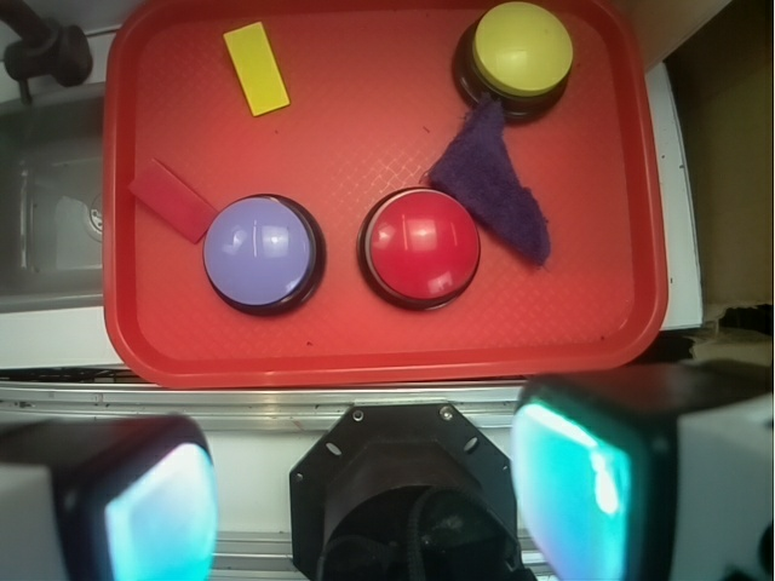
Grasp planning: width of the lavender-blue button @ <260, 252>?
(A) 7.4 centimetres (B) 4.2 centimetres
A
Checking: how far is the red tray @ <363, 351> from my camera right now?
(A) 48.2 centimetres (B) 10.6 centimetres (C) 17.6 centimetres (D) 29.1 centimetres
D
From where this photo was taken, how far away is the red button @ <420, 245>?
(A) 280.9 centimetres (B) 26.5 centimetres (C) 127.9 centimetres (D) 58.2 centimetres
B
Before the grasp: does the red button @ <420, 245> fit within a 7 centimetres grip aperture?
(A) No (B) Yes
A
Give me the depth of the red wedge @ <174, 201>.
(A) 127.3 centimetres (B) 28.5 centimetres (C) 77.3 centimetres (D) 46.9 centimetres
B
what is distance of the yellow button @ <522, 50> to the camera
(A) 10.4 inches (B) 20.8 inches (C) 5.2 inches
A
